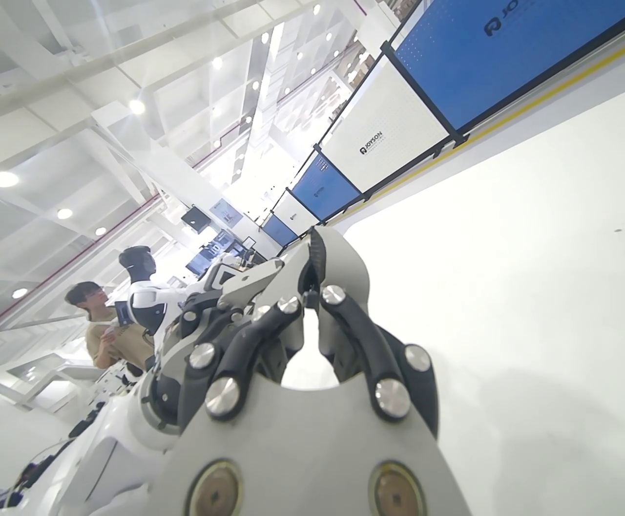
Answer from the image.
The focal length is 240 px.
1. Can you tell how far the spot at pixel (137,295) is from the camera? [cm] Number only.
133.1
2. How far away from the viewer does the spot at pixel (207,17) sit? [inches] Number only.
162.1
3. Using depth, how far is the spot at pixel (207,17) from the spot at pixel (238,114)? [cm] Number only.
183.0
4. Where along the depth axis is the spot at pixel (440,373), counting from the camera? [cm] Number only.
19.4
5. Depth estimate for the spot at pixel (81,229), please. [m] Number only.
4.755
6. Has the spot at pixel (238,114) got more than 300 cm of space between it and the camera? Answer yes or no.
Yes.
